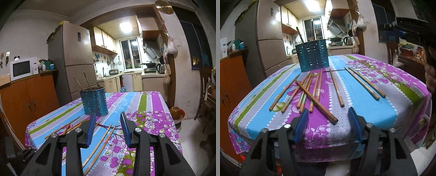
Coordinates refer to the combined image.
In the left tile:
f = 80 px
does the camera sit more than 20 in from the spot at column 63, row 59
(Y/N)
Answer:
Y.
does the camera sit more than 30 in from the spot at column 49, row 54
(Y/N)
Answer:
Y.
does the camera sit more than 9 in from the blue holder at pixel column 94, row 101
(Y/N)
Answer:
Y.
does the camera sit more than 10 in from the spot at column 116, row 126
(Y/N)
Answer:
Y.
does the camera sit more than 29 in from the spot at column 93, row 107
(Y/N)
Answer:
N.
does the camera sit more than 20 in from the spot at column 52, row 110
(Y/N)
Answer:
Y.
